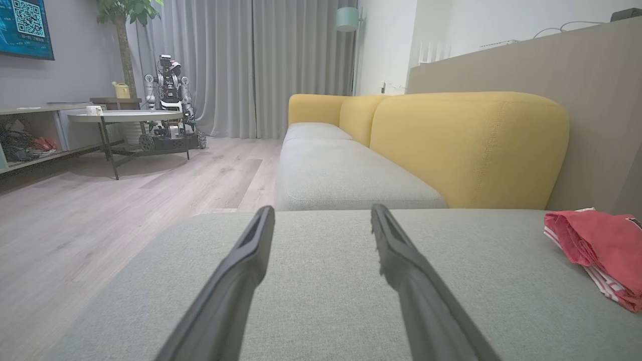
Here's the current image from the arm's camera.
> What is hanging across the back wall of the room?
Grey curtains
> Depth to the round table at (x=126, y=116), please. Measure in inches.
Approximately 66.4 inches
> How far away does pixel (x=455, y=217) sit from the point where this was shot? Measure in inches.
Approximately 21.6 inches
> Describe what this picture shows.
A gripper's two fingers reach over a grey seat in a living room with a yellow-backed sofa, a folded red cloth, a round table and a robot standing near grey curtains.
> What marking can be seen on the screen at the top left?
It shows a QR code on a blue background.
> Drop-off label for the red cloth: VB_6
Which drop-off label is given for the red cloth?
VB_6
